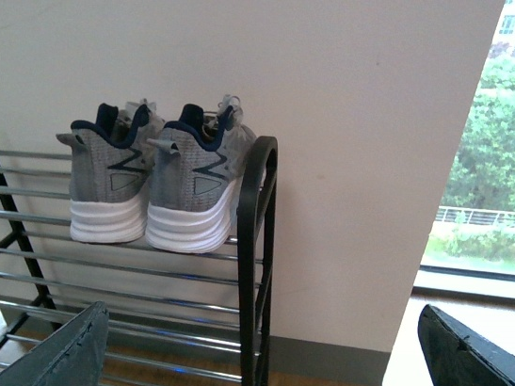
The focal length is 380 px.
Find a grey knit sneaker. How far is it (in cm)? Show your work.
Position in the image: (112, 151)
Endpoints: (107, 105), (120, 241)
Apparent size = sqrt((120 - 107)**2 + (241 - 105)**2) = 137 px
Actual size ~ 13.8 cm
Distance from the camera = focal length * actual size / apparent size = 380 * 13.8 / 137 = 38.3 cm
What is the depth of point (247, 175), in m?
0.360
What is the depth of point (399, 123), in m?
0.497
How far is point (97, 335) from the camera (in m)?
0.091
